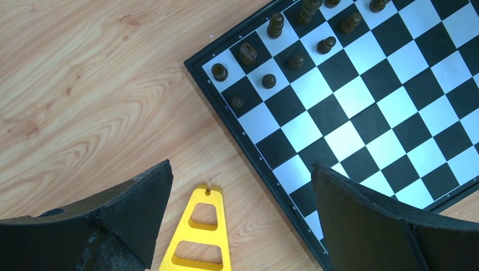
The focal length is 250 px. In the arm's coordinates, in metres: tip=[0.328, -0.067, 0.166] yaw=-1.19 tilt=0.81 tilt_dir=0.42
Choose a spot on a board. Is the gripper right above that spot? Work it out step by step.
Board: at (371, 113)
Going straight down, the gripper lands at: (245, 144)
Gap right in the picture ≈ 0.144 m
Gap up in the picture ≈ 0.038 m
Picture right, in the arm's axes = (cos(yaw), sin(yaw)) = (cos(-1.19), sin(-1.19)) = (0.372, -0.928)
Picture up, in the arm's axes = (-sin(yaw), cos(yaw)) = (0.928, 0.372)
Move = gap right × picture right + gap up × picture up = 0.144 × (0.372, -0.928) + 0.038 × (0.928, 0.372) = (0.089, -0.119) m
Goal = tip + move = (0.328, -0.067) + (0.089, -0.119) = (0.417, -0.186) m
Length of the move = √(0.089² + (-0.119)²) = 0.149 m
Lined up (within 0.02 m)? 0.149 ≥ 0.02, so no
